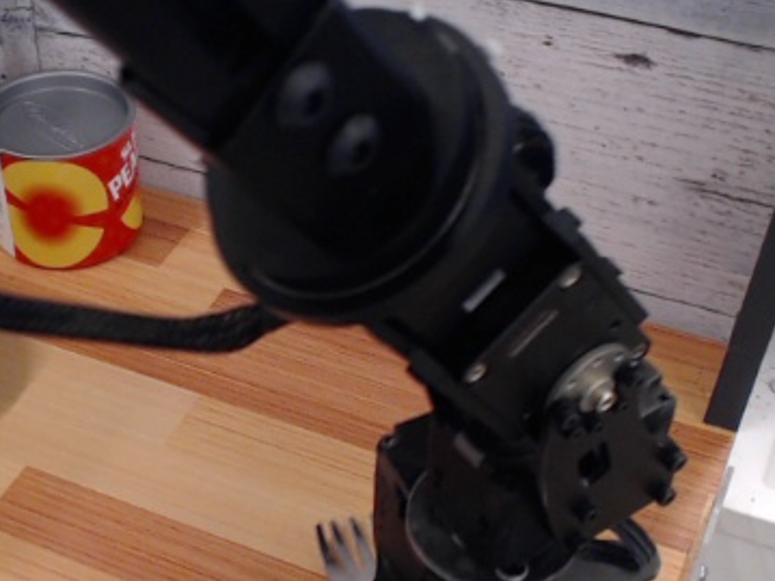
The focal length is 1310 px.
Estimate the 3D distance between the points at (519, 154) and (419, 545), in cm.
13.5
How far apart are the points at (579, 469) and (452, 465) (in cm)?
3.5
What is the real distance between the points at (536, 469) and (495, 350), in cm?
5.7
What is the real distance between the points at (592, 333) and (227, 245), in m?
0.072
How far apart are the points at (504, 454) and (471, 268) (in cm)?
7.3
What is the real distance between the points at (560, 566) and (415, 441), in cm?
4.9
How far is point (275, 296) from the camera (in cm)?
19.5
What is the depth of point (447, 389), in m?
0.220
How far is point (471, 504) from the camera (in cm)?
29.0
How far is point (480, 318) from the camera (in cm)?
22.5
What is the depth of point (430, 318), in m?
0.214
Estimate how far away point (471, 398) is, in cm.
22.6
